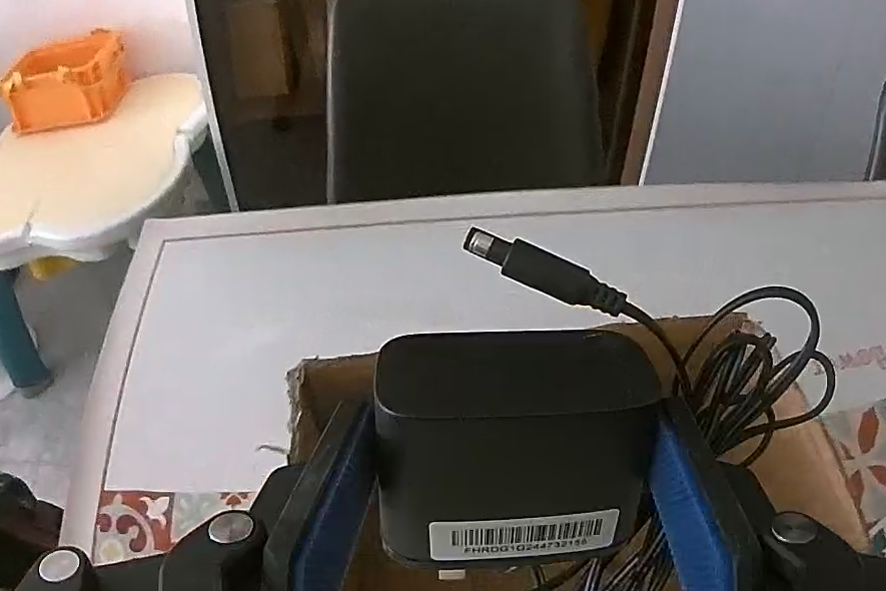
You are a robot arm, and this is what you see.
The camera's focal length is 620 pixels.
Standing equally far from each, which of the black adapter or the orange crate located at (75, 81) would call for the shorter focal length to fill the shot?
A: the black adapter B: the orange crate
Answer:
B
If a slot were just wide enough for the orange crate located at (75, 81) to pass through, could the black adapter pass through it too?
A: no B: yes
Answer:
B
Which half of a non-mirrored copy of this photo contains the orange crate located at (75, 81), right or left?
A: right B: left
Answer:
B
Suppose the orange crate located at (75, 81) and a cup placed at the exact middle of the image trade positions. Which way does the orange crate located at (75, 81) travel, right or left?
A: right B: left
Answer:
A
